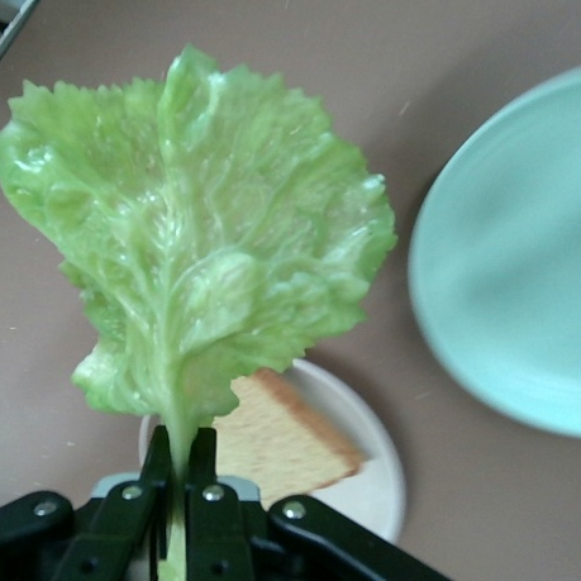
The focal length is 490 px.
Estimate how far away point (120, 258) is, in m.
0.13
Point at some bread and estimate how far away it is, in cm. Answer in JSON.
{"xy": [290, 437], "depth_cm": 33.5}
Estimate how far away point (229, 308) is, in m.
0.13
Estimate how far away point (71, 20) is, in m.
0.37
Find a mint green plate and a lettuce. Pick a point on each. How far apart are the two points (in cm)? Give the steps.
Mint green plate: pixel (533, 266), depth ≈ 28.5 cm
Lettuce: pixel (191, 239), depth ≈ 13.0 cm
Gap across the image ≈ 19.2 cm
Depth gap = 28.5 - 13.0 = 15.5 cm
Distance = √(gap across the image² + depth gap²) = √(19.2² + 15.5²) = 24.7 cm
